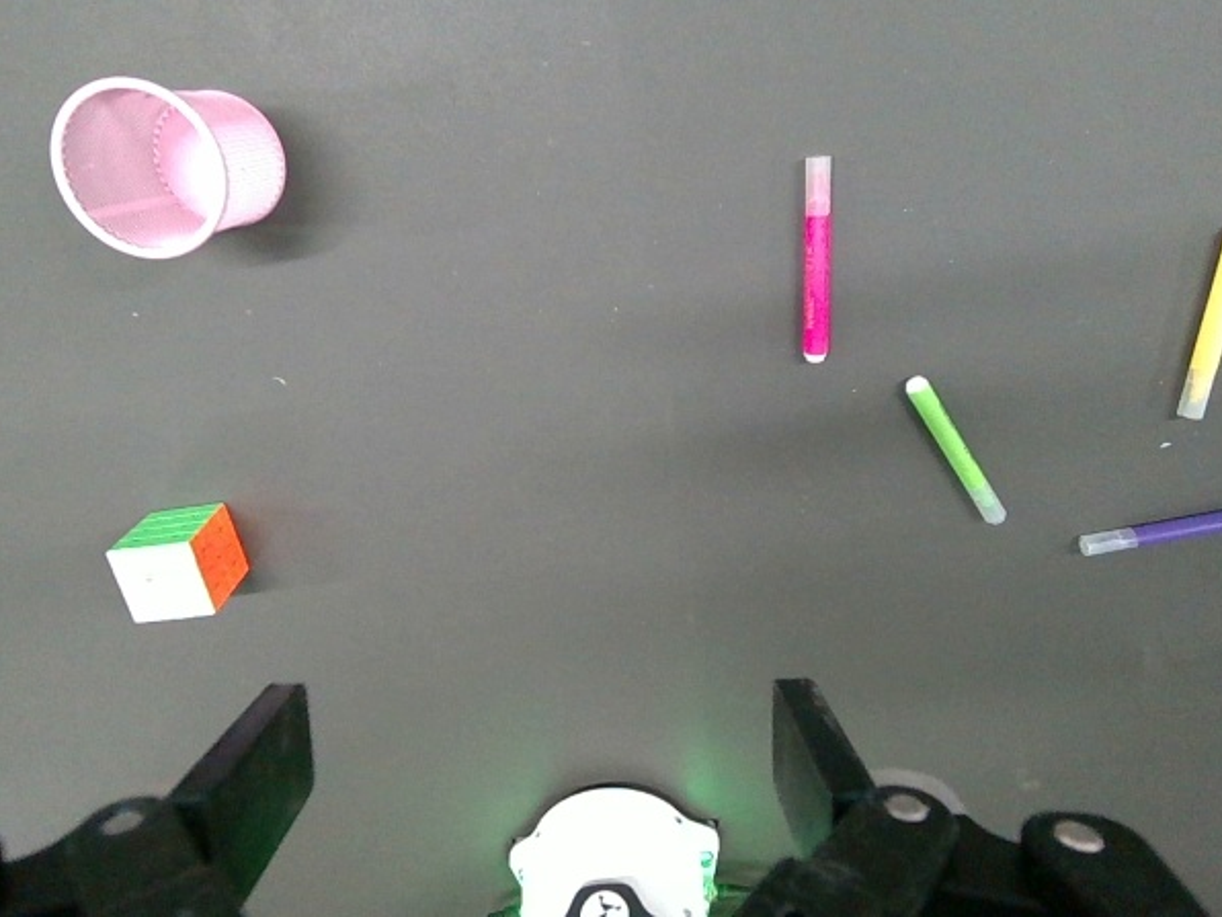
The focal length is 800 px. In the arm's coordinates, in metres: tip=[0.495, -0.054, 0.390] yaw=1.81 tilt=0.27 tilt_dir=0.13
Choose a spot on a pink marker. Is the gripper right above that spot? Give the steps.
Pink marker: pixel (815, 263)
Where the gripper would land: (595, 321)
Error right in the image ≈ 0.143 m
Error up in the image ≈ 0.038 m
Image right, in the arm's axes = (cos(yaw), sin(yaw)) = (cos(1.81), sin(1.81)) = (-0.237, 0.972)
Image up, in the arm's axes = (-sin(yaw), cos(yaw)) = (-0.972, -0.237)
Move = error right * image right + error up * image up = 0.143 * (-0.237, 0.972) + 0.038 * (-0.972, -0.237) = (-0.071, 0.130) m
Goal = tip + move = (0.495, -0.054) + (-0.071, 0.130) = (0.424, 0.076) m
Length of the move = sqrt((-0.071)^2 + 0.130^2) = 0.148 m
Lined up (within 0.02 m)? 0.148 >= 0.02, so no
